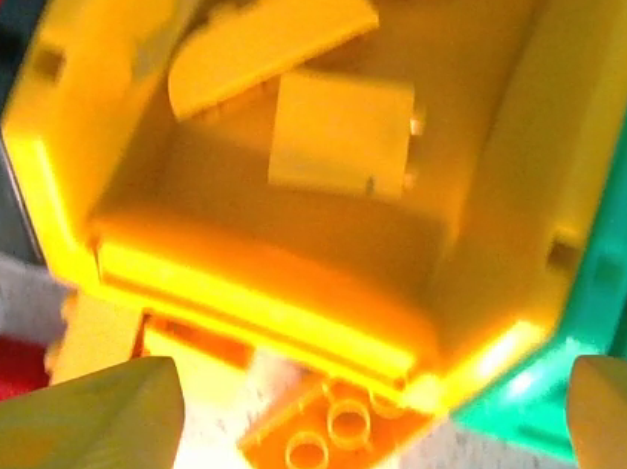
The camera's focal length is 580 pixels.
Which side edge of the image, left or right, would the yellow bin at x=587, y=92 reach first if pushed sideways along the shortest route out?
Right.
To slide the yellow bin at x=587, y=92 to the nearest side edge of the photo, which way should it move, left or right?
Right.
